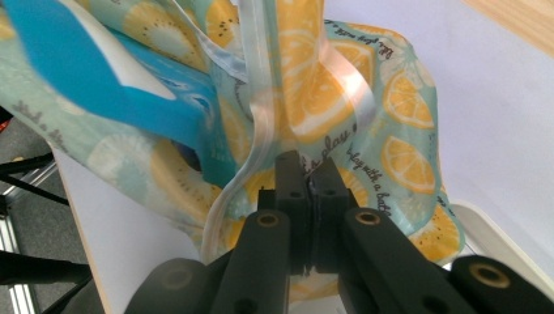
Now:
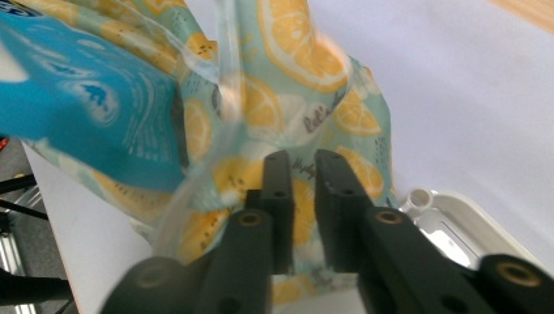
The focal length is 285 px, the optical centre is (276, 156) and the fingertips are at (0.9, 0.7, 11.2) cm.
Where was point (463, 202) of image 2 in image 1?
[473, 211]
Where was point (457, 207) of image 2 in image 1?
[467, 215]
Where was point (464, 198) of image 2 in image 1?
[474, 207]
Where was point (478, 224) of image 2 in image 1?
[486, 232]
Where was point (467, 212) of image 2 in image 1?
[475, 221]
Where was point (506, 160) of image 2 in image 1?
[512, 175]
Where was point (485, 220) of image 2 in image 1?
[493, 228]
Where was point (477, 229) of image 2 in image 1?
[484, 237]
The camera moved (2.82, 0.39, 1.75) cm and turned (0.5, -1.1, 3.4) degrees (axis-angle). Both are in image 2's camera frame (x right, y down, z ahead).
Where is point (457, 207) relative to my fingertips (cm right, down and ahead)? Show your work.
In image 1: (467, 215)
Lens distortion: small
Corrected for the turn = (467, 215) rotated by (-0.5, 1.1, -3.4) degrees = (479, 207)
Parallax in x = 479 - 457 = 22 px
Pixels from centre = 479 - 276 = 203 px
Depth = (focal length × move right - pixels from centre × move ahead) / parallax = (285 × 2.82 - 203 × 1.75) / 22 = (803.7 - 355.25) / 22 = 448.45 / 22 = 20.4 cm
Right of the camera ≈ 13.1 cm
Down from the camera ≈ 3.7 cm
From the fingertips = (right, down, depth) - fingertips = (13.1, 3.7, 20.4) - (0.9, 0.7, 11.2) = (12.2, 3.0, 9.2) cm
Would the fingertips close on that exact spot? no
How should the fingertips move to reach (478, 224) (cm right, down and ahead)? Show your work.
In image 1: (486, 232)
Lens distortion: small
Corrected for the turn = (486, 232) rotated by (-0.5, 1.1, -3.4) degrees = (499, 223)
Parallax in x = 499 - 478 = 21 px
Pixels from centre = 499 - 276 = 223 px
Depth = (focal length × move right - pixels from centre × move ahead) / parallax = (285 × 2.82 - 223 × 1.75) / 21 = (803.7 - 390.25) / 21 = 413.45 / 21 = 19.7 cm
Right of the camera = (x - centre x) × depth / focal length = (478 - 276) × 19.7 / 285 = 14.0 cm
Down from the camera = (y - centre y) × depth / focal length = (224 - 156) × 19.7 / 285 = 4.7 cm
From the fingertips = (right, down, depth) - fingertips = (14.0, 4.7, 19.7) - (0.9, 0.7, 11.2) = (13.1, 4.0, 8.5) cm
Would the fingertips close on that exact spot? no
